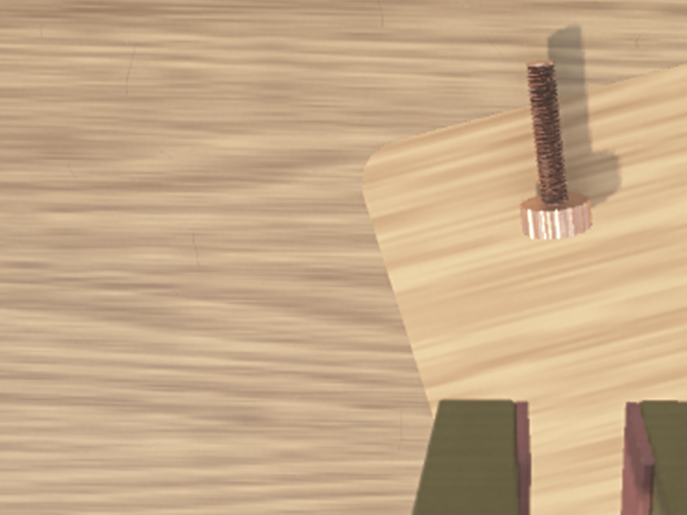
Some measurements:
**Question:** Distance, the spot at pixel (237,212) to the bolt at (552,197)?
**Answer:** 0.090 m

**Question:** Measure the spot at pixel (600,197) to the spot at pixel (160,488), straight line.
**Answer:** 0.161 m

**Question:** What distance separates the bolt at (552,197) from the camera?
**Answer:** 0.270 m

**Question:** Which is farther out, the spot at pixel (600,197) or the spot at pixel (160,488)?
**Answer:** the spot at pixel (160,488)

